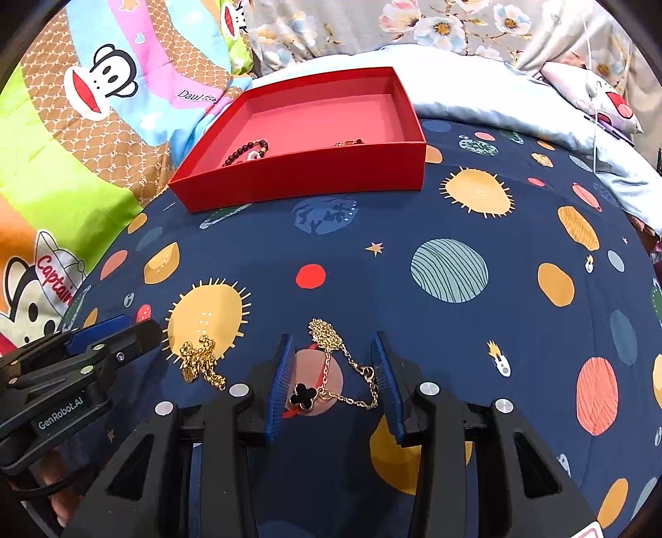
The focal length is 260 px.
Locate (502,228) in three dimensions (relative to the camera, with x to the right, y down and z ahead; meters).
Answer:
(0.129, -0.038, 0.161)

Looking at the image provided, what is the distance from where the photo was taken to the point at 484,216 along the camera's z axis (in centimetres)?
17.1

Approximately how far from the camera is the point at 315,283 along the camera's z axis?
0.524ft

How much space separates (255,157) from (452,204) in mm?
224

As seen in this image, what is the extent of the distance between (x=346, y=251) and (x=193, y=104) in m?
0.566

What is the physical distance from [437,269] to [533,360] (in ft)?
0.268

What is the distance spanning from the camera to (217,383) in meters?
0.127

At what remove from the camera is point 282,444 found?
0.103 metres

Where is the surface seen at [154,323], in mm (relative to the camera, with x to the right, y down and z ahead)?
(-111, 28, 131)

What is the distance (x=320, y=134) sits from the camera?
0.276 meters

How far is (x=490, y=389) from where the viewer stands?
10.0cm

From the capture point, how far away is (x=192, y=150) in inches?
9.36

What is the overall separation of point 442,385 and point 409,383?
4.0 cm

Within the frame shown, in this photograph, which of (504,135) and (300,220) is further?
(504,135)

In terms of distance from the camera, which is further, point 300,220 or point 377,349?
point 300,220

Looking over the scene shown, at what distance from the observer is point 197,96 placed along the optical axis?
0.439 meters

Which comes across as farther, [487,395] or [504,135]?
[504,135]

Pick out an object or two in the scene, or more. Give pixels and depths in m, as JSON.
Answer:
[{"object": "navy planet-print bedspread", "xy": [414, 215], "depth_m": 0.181}, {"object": "shallow red cardboard tray", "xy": [306, 186], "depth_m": 0.207}, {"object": "black clover pendant", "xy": [303, 397], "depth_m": 0.116}]
